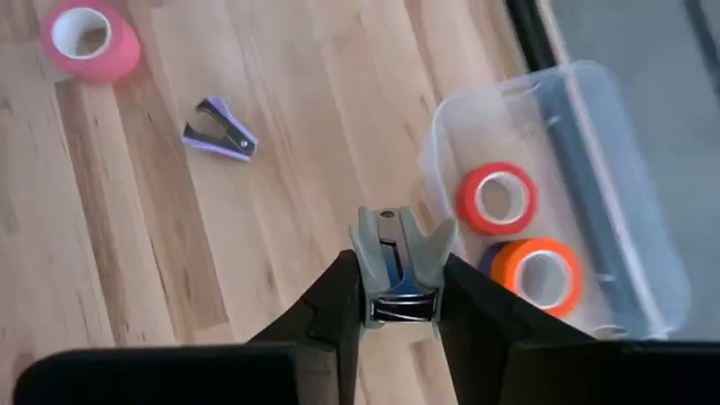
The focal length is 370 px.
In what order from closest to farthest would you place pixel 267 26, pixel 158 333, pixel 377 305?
pixel 377 305 → pixel 158 333 → pixel 267 26

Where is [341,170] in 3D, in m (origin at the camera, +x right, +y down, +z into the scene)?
(-0.022, -0.029, 0.320)

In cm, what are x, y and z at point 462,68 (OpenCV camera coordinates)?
(9.1, -12.8, 34.0)

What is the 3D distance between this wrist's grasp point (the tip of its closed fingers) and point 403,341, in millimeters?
224

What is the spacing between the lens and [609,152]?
0.924ft

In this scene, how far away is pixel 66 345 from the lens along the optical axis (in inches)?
11.20

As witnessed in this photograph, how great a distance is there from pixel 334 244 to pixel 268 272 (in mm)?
60

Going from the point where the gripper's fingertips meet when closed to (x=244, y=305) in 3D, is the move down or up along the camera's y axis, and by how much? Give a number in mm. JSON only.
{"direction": "down", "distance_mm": 66}

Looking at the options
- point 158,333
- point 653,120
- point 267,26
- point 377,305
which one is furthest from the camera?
point 653,120

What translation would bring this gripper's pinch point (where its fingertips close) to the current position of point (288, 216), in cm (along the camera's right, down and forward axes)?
(-7.7, -0.8, 20.2)

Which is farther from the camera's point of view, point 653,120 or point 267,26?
point 653,120

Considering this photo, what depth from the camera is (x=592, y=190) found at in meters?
0.316

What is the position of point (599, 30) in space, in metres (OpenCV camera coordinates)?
(0.847, -0.631, 1.309)

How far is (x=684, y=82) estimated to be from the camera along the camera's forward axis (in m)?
1.330

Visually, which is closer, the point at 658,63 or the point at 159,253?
the point at 159,253

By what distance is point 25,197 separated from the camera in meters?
0.292

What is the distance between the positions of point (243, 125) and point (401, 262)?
0.849 ft

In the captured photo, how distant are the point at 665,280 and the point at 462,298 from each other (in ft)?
0.872

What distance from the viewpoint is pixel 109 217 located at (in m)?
0.297

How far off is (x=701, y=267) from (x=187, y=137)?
5.424 ft

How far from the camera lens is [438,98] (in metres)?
0.335

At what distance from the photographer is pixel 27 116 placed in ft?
0.979

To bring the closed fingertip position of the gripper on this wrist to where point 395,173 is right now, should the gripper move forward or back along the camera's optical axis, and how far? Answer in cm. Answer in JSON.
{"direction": "forward", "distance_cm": 21.5}

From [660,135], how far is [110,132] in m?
1.626

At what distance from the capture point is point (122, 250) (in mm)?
295

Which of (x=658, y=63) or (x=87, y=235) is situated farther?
(x=658, y=63)

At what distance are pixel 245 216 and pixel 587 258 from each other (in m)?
0.304
